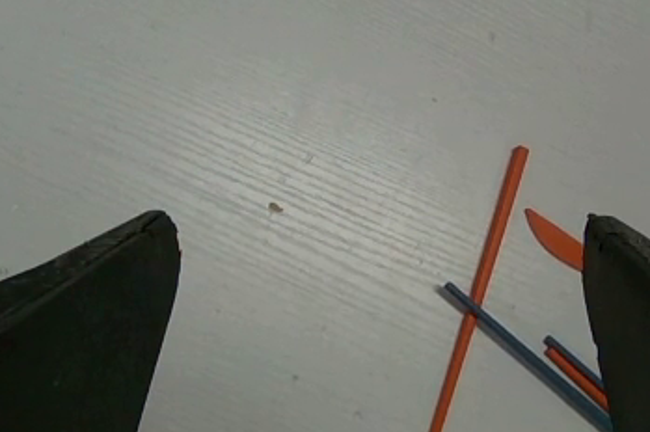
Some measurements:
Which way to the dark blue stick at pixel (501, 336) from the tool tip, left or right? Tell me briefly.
Easy: right.

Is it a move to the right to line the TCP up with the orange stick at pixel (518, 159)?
Yes

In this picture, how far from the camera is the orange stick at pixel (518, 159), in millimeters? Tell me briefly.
About 392 mm.

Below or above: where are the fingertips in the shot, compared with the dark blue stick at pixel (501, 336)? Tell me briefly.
The fingertips appear above the dark blue stick at pixel (501, 336) in the shot.

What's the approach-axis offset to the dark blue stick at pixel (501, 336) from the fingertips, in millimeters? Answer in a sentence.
The dark blue stick at pixel (501, 336) is 78 mm ahead.

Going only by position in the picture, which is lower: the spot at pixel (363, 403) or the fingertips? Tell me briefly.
The spot at pixel (363, 403) is lower in the picture.

